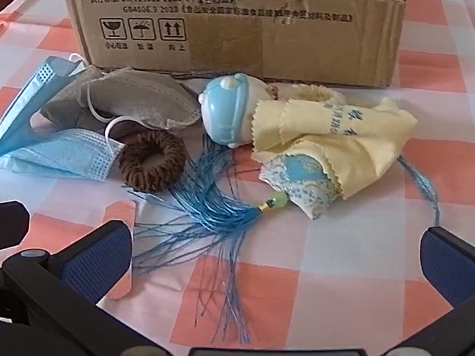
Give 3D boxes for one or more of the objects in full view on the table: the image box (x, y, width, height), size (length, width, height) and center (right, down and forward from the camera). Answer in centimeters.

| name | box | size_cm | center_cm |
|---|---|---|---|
| blue round toy | [199, 73, 77, 75] | [4.4, 2.7, 4.3] | [0.0, -3.8, 28.1] |

